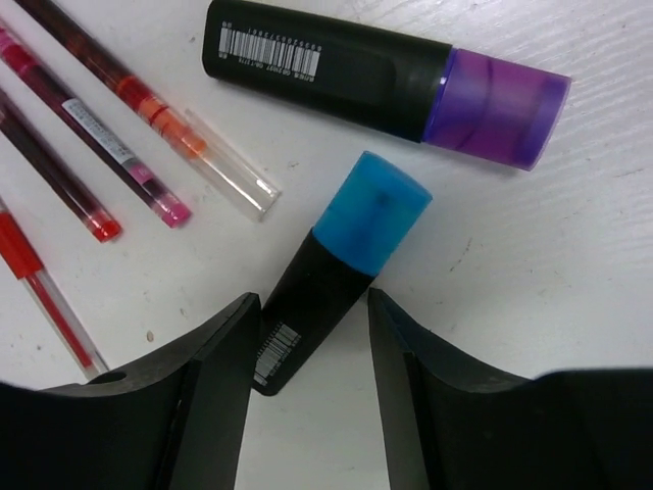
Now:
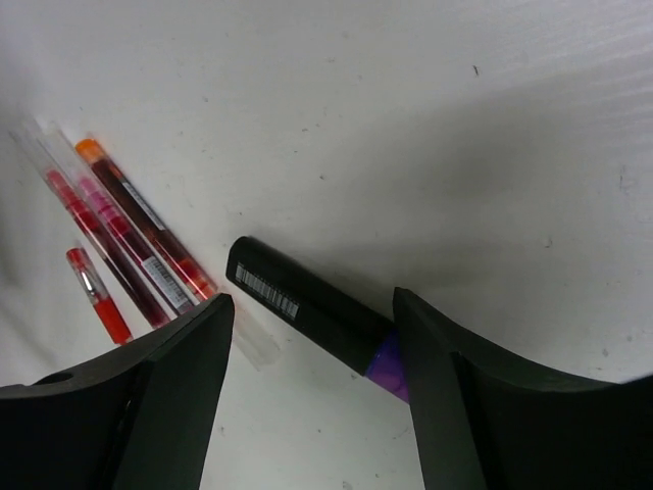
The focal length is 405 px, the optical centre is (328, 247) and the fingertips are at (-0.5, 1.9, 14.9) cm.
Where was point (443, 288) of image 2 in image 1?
out of view
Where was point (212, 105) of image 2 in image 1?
out of view
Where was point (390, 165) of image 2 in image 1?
out of view
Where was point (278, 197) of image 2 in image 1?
out of view
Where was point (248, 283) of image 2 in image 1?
[239, 52]
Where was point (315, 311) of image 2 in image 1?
[346, 45]
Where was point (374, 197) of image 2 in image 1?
out of view
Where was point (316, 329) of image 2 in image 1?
[350, 79]
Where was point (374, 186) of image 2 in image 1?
out of view
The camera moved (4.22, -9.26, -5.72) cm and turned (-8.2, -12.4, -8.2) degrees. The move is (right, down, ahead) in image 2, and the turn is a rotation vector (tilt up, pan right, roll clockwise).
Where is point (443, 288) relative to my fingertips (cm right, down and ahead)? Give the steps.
In image 1: out of view, so can't triangulate
Depth by eye ≈ 14.3 cm
Right of the camera = (x − centre x) × depth / focal length = (443 − 328) × 14.3 / 405 = 4.1 cm
Down from the camera = (y − centre y) × depth / focal length = (288 − 247) × 14.3 / 405 = 1.4 cm
Offset = (right, down, depth) − fingertips = (4.1, 1.4, 14.3) − (-0.5, 1.9, 14.9) = (4.6, -0.5, -0.6) cm
Would the fingertips close on that exact spot? maybe
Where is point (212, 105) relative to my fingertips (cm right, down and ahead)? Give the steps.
In image 1: out of view, so can't triangulate
Depth by eye ≈ 15.7 cm
Right of the camera = (x − centre x) × depth / focal length = (212 − 328) × 15.7 / 405 = -4.5 cm
Down from the camera = (y − centre y) × depth / focal length = (105 − 247) × 15.7 / 405 = -5.5 cm
Offset = (right, down, depth) − fingertips = (-4.5, -5.5, 15.7) − (-0.5, 1.9, 14.9) = (-4.0, -7.4, 0.8) cm
Would the fingertips close on that exact spot? no
